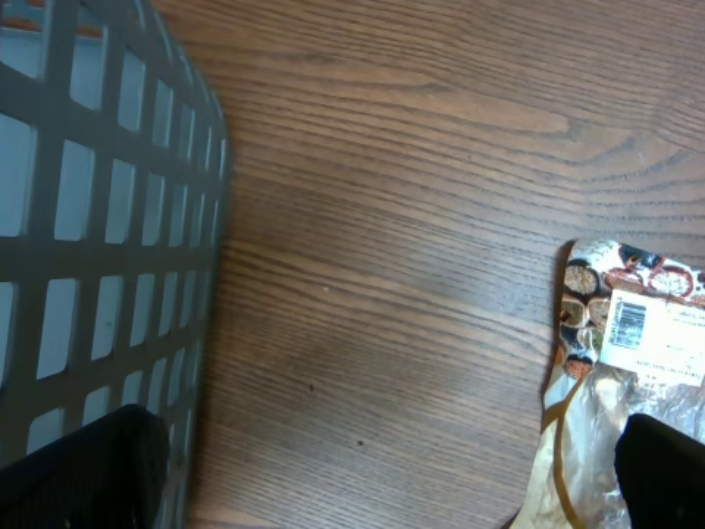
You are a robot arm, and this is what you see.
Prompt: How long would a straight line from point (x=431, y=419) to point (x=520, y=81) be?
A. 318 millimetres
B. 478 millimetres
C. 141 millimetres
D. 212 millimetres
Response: D.

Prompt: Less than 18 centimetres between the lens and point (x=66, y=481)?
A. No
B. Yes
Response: B.

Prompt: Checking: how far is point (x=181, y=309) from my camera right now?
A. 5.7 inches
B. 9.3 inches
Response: B.

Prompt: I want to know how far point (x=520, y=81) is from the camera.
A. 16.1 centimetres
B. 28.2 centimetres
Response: B.

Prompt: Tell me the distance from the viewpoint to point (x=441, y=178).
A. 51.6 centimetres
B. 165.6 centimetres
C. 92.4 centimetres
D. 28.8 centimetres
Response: D.

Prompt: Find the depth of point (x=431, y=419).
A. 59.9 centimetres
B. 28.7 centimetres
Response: B.

